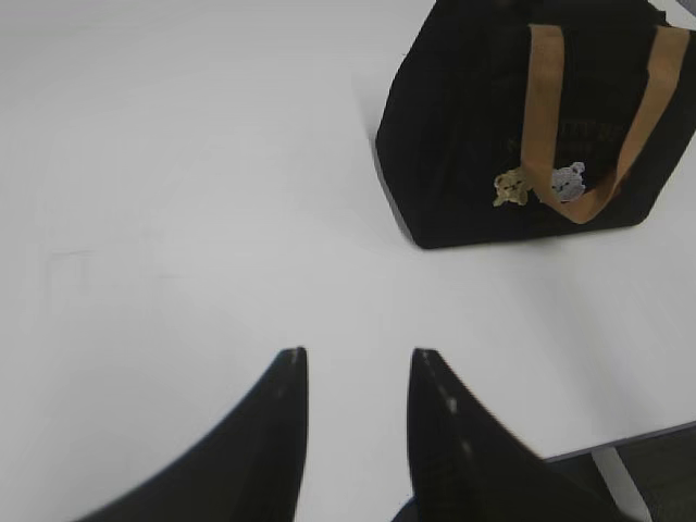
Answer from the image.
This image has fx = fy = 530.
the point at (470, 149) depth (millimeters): 358
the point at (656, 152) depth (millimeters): 385
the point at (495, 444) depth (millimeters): 80
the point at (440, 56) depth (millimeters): 353
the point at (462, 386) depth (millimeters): 100
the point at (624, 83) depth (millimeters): 339
